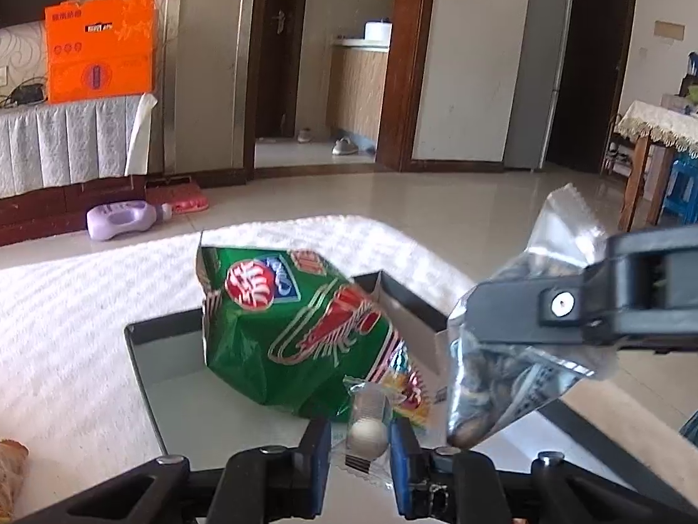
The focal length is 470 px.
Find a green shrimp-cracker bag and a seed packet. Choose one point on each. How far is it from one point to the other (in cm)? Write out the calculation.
Green shrimp-cracker bag: pixel (293, 346), depth ~ 19.8 cm
Seed packet: pixel (506, 378), depth ~ 14.4 cm
Offset in the image plane ~ 7.6 cm
Depth offset = 19.8 - 14.4 = 5.4 cm
Distance = sqrt(offset in the image plane**2 + depth offset**2) = sqrt(7.6**2 + 5.4**2) = 9.3 cm
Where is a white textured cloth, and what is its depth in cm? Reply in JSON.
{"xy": [17, 315], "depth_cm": 29.1}
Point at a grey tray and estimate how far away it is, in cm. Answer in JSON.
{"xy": [154, 365], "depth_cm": 24.1}
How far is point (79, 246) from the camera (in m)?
1.473
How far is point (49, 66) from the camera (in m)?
1.214
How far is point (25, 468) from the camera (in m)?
0.182
